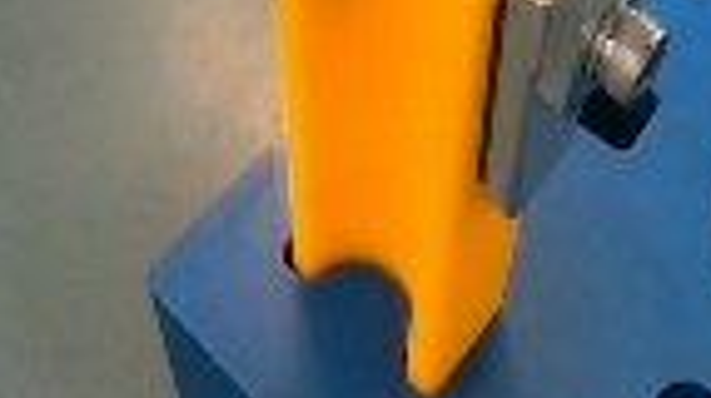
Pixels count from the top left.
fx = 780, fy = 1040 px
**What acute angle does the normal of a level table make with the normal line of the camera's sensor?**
42°

